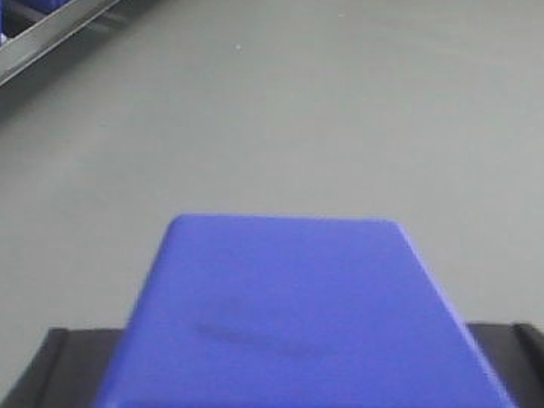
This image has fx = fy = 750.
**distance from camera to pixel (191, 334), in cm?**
It's about 8.9 cm away.

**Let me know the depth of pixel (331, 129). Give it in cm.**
Its depth is about 186.7 cm.

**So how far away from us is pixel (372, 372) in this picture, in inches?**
About 3.3 in from the camera.

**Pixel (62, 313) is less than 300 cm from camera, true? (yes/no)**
Yes

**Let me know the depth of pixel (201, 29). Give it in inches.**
About 87.5 in.

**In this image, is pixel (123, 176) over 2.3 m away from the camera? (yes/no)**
No

